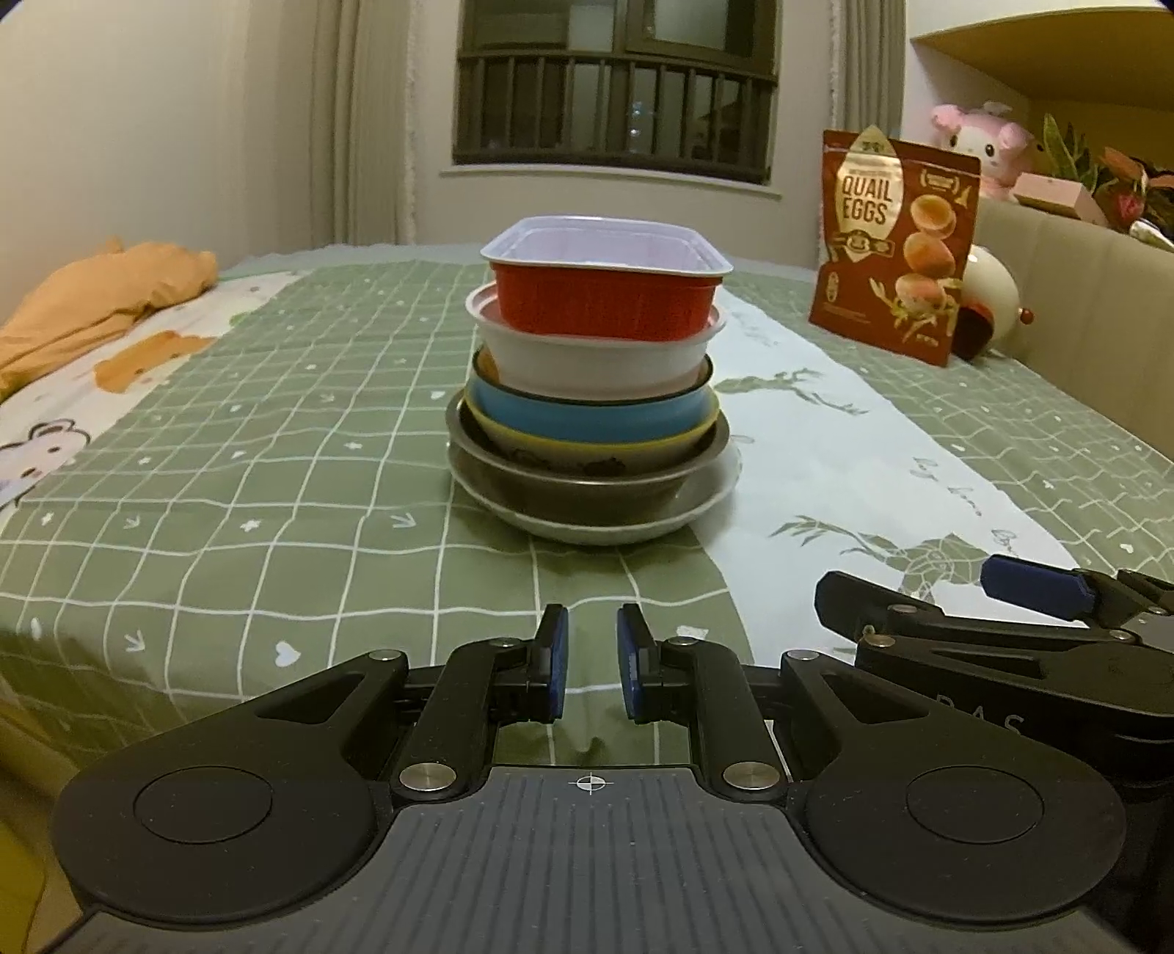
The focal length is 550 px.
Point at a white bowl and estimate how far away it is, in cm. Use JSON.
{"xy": [595, 360], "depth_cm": 25.7}
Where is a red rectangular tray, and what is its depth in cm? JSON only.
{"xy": [606, 298], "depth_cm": 23.6}
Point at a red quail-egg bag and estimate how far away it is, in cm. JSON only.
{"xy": [892, 246], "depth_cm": 71.4}
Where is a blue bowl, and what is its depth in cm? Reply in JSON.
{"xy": [588, 419], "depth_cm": 27.3}
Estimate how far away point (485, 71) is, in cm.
186.7
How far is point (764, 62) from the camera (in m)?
1.807
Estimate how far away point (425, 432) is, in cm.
41.1
